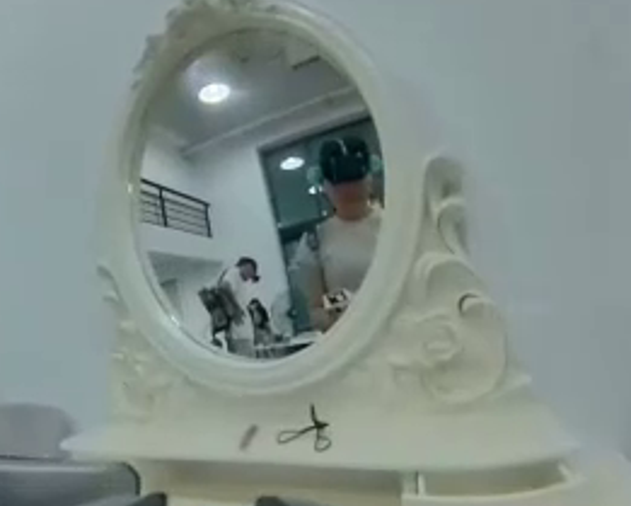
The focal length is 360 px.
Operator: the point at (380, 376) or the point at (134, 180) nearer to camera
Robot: The point at (380, 376)
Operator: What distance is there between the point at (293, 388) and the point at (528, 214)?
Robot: Approx. 39.2 centimeters
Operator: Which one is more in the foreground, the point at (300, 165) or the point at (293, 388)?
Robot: The point at (293, 388)
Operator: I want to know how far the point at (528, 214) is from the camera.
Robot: Approx. 48.0 centimeters
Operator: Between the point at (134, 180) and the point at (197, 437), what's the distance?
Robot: Approx. 49.8 centimeters
